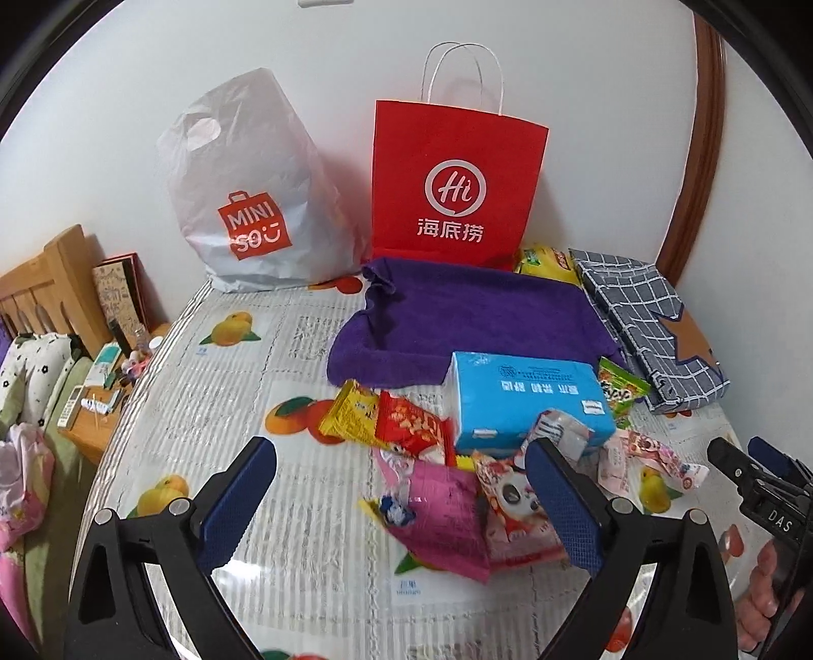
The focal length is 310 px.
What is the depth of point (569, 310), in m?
0.44
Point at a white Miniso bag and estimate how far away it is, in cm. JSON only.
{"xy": [255, 202], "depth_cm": 33.2}
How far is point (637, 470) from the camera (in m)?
0.25
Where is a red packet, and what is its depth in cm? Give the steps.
Position in the image: (405, 425)
Endpoints: (378, 411), (453, 450)
Span in the image = sqrt((453 - 378)^2 + (450 - 411)^2) = 85 px
Real span ≈ 6.8 cm
Depth = focal length * real span / span in the image = 310 * 6.8 / 85 = 24.8 cm
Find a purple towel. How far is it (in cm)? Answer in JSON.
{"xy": [425, 310], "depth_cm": 41.9}
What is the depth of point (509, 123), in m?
0.30
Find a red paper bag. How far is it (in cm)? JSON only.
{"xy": [456, 175], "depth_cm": 36.6}
